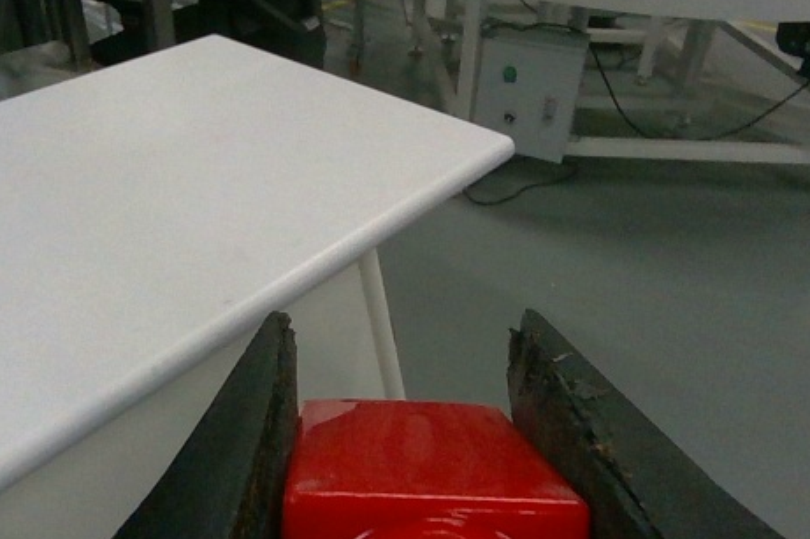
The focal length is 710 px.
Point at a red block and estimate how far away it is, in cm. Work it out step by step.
Location: (438, 501)
Opposite edges: (283, 503), (584, 503)
Apparent span = 584 - 283 = 301 px
Actual span ≈ 3.3 cm
Depth = focal length · actual span / apparent span = 710 · 3.3 / 301 = 7.8 cm
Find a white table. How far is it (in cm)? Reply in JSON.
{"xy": [25, 273], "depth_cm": 54.7}
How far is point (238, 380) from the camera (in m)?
0.083
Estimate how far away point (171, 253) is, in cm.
56.7
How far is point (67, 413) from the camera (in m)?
0.428
